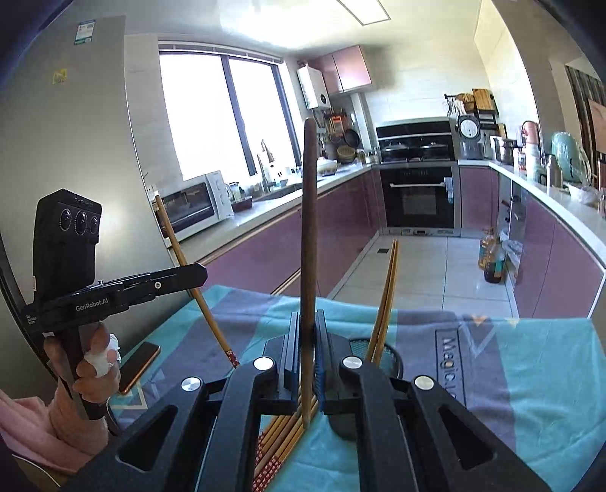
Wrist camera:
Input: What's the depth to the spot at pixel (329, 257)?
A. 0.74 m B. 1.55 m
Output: B
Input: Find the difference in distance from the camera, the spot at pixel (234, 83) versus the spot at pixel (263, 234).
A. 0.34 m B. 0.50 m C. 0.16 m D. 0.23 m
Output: B
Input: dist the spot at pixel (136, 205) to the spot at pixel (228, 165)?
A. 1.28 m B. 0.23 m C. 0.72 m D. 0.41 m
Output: A
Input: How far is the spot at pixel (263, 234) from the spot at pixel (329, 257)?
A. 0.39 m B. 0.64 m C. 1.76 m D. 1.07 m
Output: B
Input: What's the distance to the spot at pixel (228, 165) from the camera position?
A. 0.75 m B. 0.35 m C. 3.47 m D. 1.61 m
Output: D
